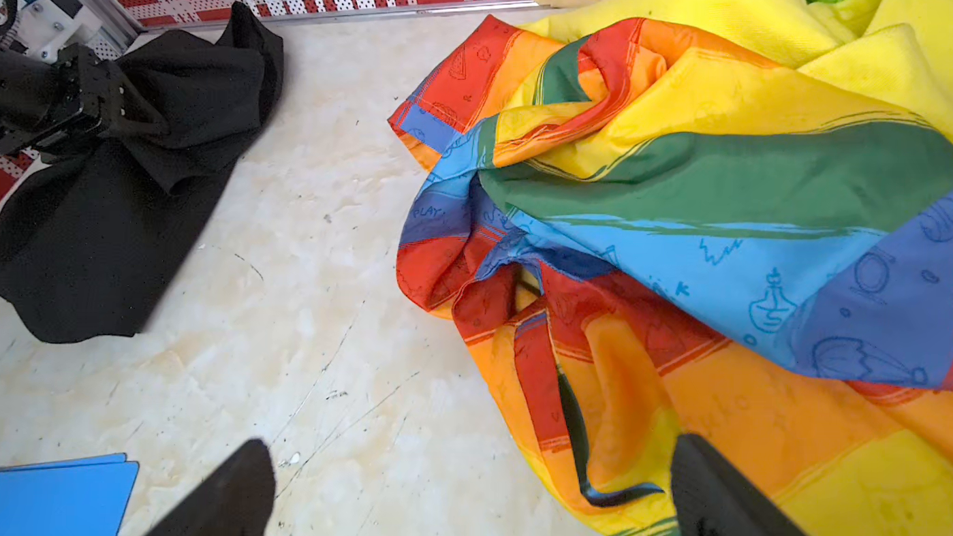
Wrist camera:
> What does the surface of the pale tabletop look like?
It is mottled cream and off-white with dark scratches and scuffs.
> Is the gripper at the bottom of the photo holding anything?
No, its dark fingers are apart and nothing is held between them.
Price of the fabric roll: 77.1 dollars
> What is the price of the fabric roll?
The fabric roll costs 77.1 dollars.
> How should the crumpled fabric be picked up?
Pinch a raised fold and lift gently.
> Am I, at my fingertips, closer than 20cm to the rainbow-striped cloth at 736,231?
yes
